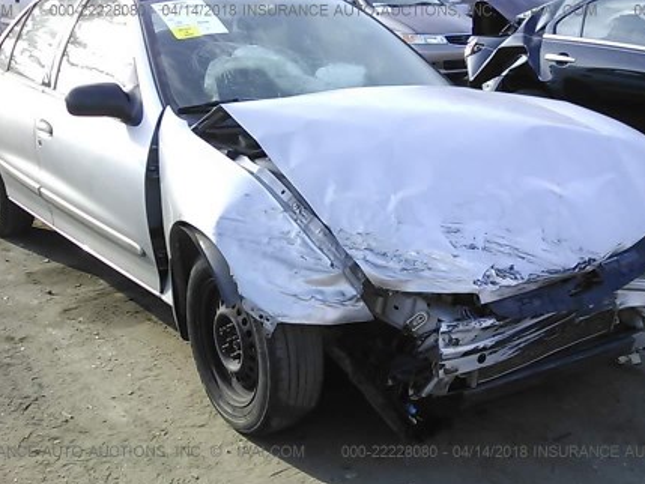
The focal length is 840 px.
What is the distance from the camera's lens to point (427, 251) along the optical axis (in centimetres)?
287

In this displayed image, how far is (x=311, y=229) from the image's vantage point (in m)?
3.03

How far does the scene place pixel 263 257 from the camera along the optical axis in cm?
302

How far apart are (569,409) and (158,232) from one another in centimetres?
198

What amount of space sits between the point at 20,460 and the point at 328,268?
5.04ft

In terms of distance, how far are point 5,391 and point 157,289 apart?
847 millimetres

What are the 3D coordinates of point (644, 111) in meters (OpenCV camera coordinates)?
(2.53, -1.02, 6.64)

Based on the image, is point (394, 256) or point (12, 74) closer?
point (394, 256)

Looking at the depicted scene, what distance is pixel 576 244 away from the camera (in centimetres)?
301

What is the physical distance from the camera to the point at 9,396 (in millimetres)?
3875

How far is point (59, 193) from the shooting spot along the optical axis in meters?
4.74

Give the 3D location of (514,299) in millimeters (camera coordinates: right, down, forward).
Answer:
(667, 201, 2904)

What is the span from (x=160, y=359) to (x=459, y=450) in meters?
1.62

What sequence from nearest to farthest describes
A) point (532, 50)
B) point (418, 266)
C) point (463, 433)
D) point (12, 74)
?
point (418, 266), point (463, 433), point (12, 74), point (532, 50)

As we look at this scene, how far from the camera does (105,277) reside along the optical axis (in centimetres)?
531

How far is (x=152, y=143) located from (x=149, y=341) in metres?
1.15

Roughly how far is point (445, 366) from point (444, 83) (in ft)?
6.91

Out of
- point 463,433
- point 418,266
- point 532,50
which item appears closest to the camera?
point 418,266

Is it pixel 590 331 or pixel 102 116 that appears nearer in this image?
pixel 590 331

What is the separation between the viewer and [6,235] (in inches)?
236

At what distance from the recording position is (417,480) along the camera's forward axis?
319 cm

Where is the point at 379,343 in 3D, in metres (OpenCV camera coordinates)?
(0.22, 0.38, 3.16)
